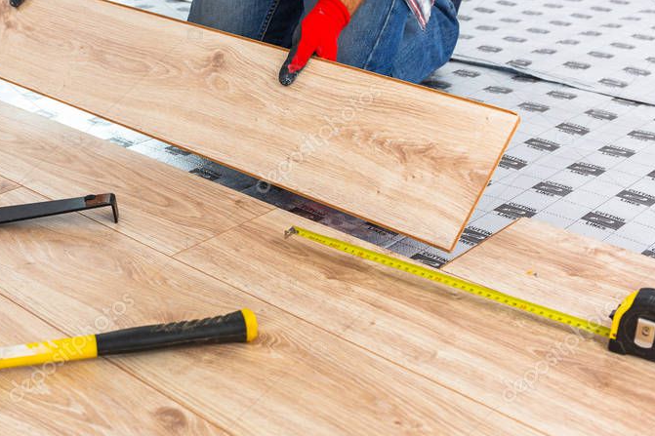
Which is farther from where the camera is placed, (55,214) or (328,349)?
(55,214)

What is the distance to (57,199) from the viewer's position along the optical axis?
1.38 m

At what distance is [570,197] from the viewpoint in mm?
2022

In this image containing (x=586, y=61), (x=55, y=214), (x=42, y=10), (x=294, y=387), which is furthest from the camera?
(x=586, y=61)

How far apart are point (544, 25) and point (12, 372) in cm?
284

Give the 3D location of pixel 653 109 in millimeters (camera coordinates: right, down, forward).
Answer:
(945, -316, 2575)

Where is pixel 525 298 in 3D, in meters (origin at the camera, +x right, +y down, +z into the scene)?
(0.27, 0.11, 1.20)

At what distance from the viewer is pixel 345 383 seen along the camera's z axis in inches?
39.5

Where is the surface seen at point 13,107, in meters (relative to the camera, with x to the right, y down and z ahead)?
(-0.66, -0.23, 1.77)

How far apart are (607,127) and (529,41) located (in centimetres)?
84

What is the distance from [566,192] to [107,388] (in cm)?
137

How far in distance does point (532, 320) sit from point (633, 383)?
0.15 meters

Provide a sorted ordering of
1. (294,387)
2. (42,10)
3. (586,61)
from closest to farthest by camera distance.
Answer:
1. (294,387)
2. (42,10)
3. (586,61)

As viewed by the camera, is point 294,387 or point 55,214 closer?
point 294,387

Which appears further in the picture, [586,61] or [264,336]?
[586,61]

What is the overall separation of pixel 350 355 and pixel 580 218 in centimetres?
103

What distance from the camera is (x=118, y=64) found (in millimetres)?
1674

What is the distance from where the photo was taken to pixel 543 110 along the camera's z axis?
254 cm

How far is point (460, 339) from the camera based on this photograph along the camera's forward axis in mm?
1104

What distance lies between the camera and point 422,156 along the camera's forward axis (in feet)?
4.33

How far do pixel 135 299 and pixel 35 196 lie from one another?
380mm

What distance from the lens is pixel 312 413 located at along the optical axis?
0.95 metres

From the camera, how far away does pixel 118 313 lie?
1.11 metres
